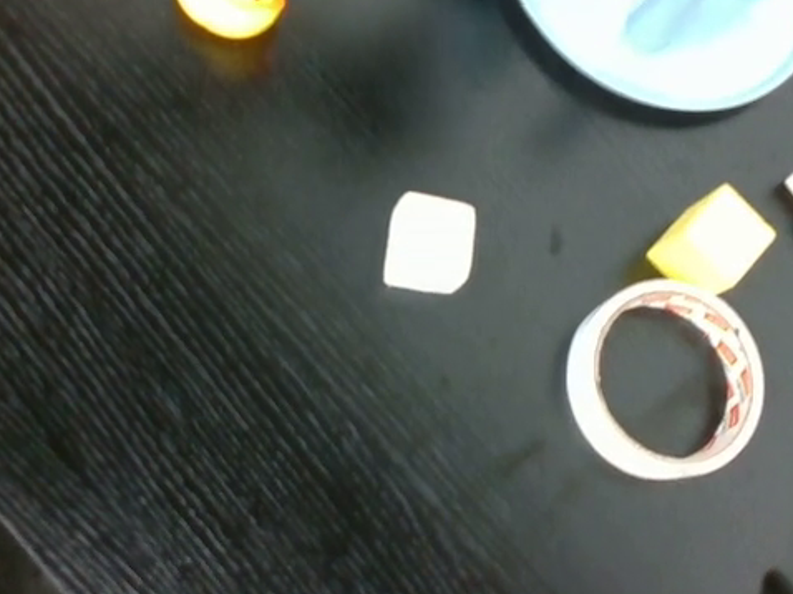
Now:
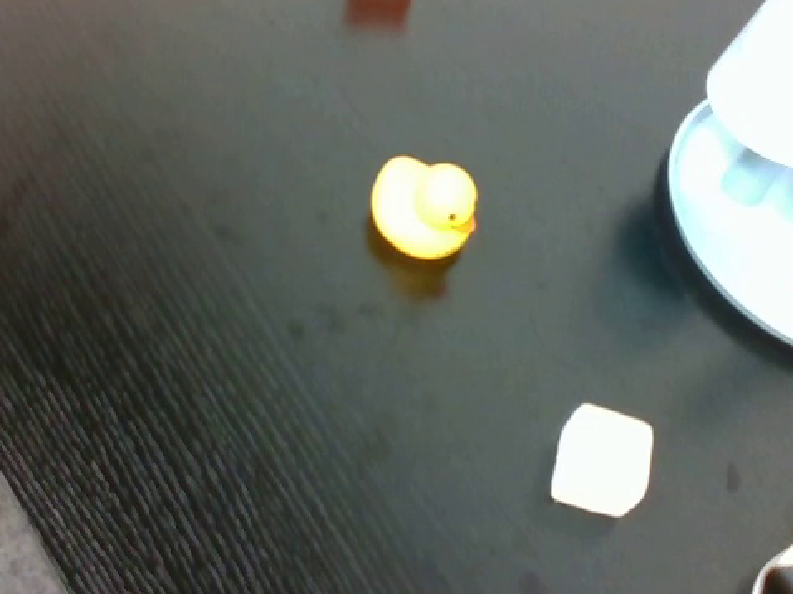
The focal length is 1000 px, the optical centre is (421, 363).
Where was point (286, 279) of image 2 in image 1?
[92, 77]
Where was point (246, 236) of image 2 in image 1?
[41, 31]
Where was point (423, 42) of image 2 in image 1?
out of view
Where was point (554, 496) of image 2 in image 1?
[388, 282]
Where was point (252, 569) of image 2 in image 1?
[103, 387]
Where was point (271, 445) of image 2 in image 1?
[103, 262]
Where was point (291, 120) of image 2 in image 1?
out of view
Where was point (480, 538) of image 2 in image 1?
[319, 329]
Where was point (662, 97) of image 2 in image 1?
out of view
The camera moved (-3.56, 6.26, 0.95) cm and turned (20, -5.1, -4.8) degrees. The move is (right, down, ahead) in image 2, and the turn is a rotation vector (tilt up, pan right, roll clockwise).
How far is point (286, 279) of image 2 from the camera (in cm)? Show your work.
Match in image 1: (92, 77)
Lens distortion: small
Without the rotation = (92, 77) rotated by (-20, 5.1, 4.8) degrees = (209, 415)
Shift in y = 415 - 279 = 136 px
Pixels from centre = 415 - 363 = 52 px
Depth = (focal length * move down - pixels from centre * move ahead) / shift = (1000 * 6.26 - 52 * 0.95) / 136 = (6260 - 49.4) / 136 = 6210.6 / 136 = 45.7 cm
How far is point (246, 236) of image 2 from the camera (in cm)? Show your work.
Match in image 1: (41, 31)
Lens distortion: small
Without the rotation = (41, 31) rotated by (-20, 5.1, 4.8) degrees = (170, 371)
Shift in y = 371 - 236 = 135 px
Pixels from centre = 371 - 363 = 8 px
Depth = (focal length * move down - pixels from centre * move ahead) / shift = (1000 * 6.26 - 8 * 0.95) / 135 = (6260 - 7.6) / 135 = 6252.4 / 135 = 46.3 cm
